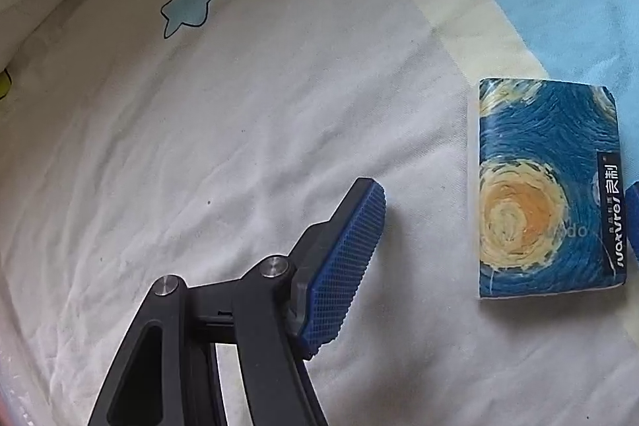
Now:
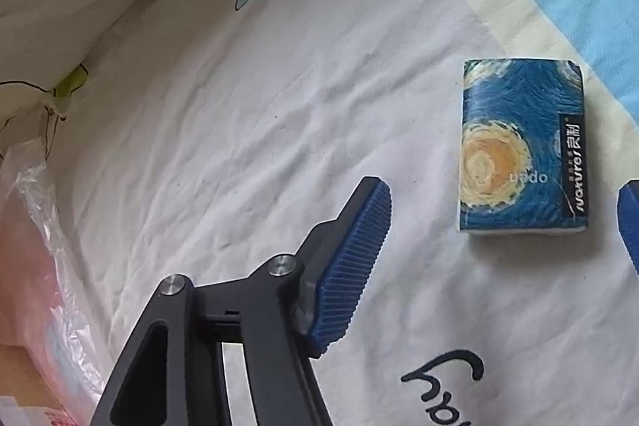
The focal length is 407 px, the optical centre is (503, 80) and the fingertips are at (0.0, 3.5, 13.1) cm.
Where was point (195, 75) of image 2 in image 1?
[117, 119]
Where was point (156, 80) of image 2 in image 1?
[75, 116]
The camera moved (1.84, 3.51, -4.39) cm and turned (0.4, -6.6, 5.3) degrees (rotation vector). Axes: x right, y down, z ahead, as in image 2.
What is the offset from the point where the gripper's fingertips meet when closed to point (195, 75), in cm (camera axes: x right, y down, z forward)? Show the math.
Same point in image 1: (117, 119)
Lens distortion: too large to triangulate
Depth by eye ≈ 17.5 cm
Right of the camera ≈ -16.7 cm
Down from the camera ≈ -0.2 cm
Offset = (right, down, depth) - fingertips = (-16.7, -0.2, 17.5) - (0.0, 3.5, 13.1) = (-16.7, -3.7, 4.4) cm
Would the fingertips close on that exact spot? no
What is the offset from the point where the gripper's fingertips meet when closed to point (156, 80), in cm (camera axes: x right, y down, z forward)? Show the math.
Same point in image 1: (75, 116)
Lens distortion: too large to triangulate
Depth by eye ≈ 17.5 cm
Right of the camera ≈ -20.5 cm
Down from the camera ≈ 0.0 cm
Offset = (right, down, depth) - fingertips = (-20.5, 0.0, 17.5) - (0.0, 3.5, 13.1) = (-20.5, -3.5, 4.4) cm
Would the fingertips close on that exact spot? no
